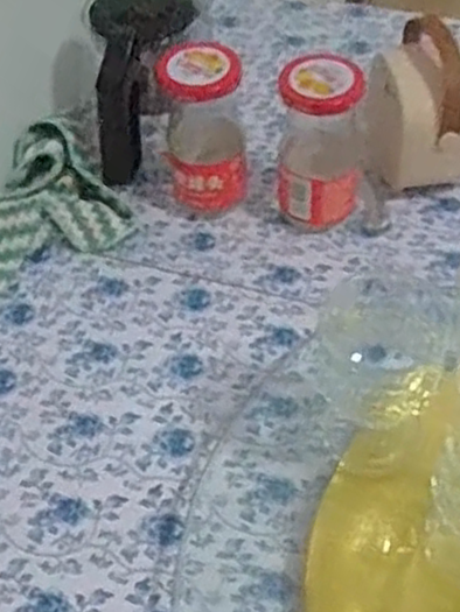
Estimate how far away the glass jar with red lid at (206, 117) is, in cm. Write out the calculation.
Edges: (196, 40), (206, 214)
True size ≈ 13.0 cm
Size in the image = √((206 − 196)² + (214 − 40)²) = 174 px
Focal length ≈ 830 px
Distance = focal length × true size / size in the image = 830 × 13.0 / 174 = 62.0 cm
